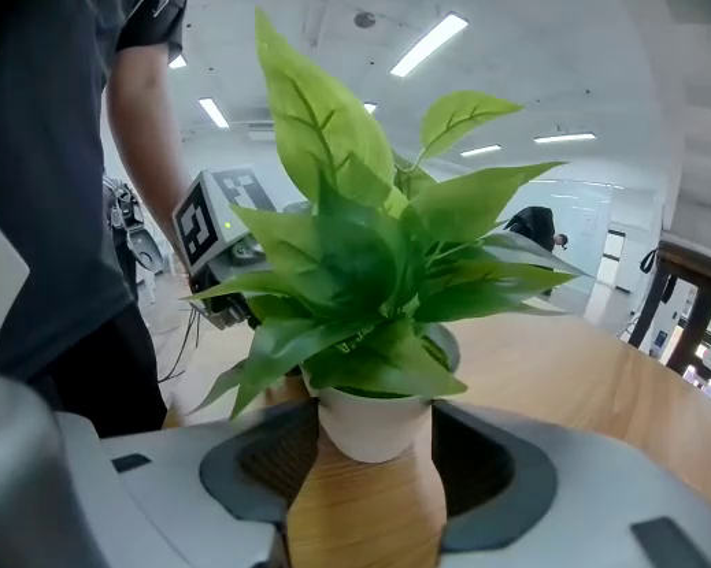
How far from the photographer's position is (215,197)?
0.14 m

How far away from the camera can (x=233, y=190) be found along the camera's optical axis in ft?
0.53

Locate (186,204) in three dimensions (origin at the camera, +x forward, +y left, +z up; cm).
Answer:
(14.9, 14.8, 7.1)

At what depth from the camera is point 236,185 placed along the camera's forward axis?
16.5 cm

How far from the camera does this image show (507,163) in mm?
3900

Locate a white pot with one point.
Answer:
[371,423]

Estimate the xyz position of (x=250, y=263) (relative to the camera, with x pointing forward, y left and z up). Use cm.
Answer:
(18.3, 9.9, 2.0)

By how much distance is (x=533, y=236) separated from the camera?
126.9cm

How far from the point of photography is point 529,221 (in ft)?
4.09

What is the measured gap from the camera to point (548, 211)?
120.8 centimetres

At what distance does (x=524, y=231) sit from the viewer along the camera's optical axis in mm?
1309
